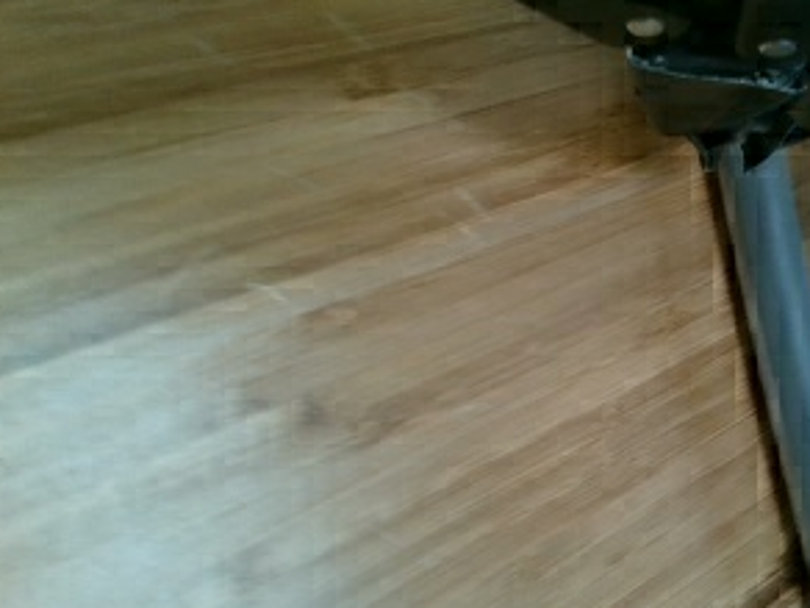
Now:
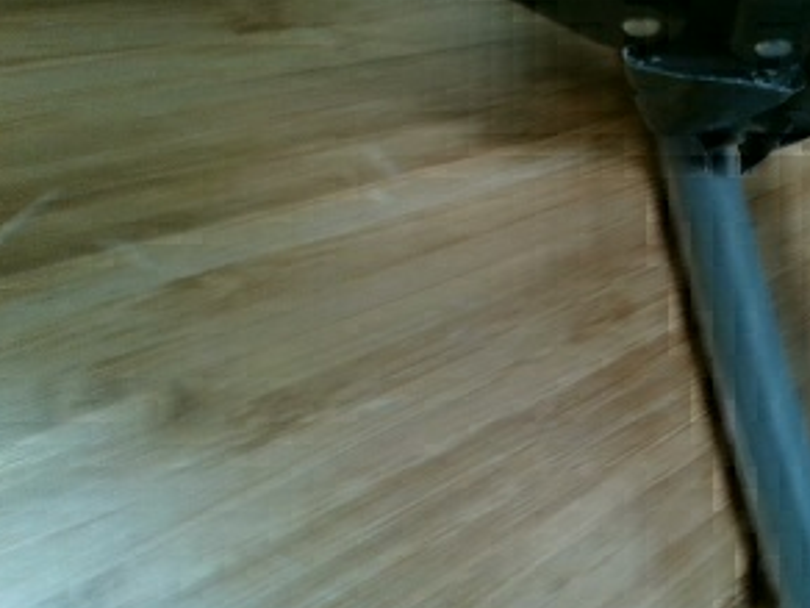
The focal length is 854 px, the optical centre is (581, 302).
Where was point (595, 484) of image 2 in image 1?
[650, 474]
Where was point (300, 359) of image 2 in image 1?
[404, 373]
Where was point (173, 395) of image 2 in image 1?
[304, 405]
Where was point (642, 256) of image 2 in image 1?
[701, 271]
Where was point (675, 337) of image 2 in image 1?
[729, 343]
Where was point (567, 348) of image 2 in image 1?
[629, 356]
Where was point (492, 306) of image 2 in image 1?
[564, 322]
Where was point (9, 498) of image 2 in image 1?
[186, 488]
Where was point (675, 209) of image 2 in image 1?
[733, 228]
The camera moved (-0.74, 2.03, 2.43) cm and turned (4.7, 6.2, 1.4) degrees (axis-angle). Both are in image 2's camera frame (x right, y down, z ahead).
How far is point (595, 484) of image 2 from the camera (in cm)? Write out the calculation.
In image 1: (650, 474)
Lens distortion: small
Without the rotation = (650, 474) rotated by (-4.7, -6.2, -1.4) degrees = (563, 547)
Parallax in y = 547 - 484 = 63 px
Pixels from centre = 547 - 302 = 245 px
Depth = (focal length * move down - pixels from centre * move ahead) / parallax = (854 * 2.03 - 245 * 2.43) / 63 = (1733.62 - 595.35) / 63 = 1138.27 / 63 = 18.1 cm
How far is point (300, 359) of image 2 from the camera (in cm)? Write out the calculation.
In image 1: (404, 373)
Lens distortion: small
Without the rotation = (404, 373) rotated by (-4.7, -6.2, -1.4) degrees = (305, 453)
Parallax in y = 453 - 359 = 94 px
Pixels from centre = 453 - 302 = 151 px
Depth = (focal length * move down - pixels from centre * move ahead) / parallax = (854 * 2.03 - 151 * 2.43) / 94 = (1733.62 - 366.93) / 94 = 1366.69 / 94 = 14.5 cm
